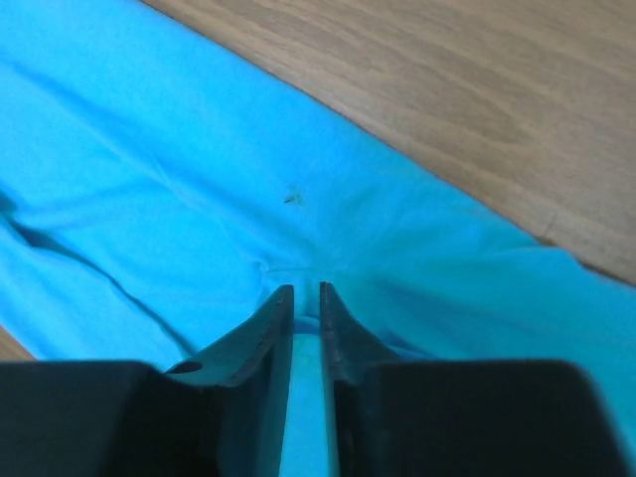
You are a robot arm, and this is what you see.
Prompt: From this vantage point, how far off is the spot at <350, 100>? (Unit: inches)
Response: 6.9 in

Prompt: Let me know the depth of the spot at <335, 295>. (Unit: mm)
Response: 128 mm

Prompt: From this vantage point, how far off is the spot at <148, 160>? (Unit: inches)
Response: 8.4 in

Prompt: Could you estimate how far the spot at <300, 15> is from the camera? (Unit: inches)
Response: 7.0 in

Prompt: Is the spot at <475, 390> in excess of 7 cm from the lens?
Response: nope

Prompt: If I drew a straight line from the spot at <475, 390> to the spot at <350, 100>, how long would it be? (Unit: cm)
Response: 16.2 cm

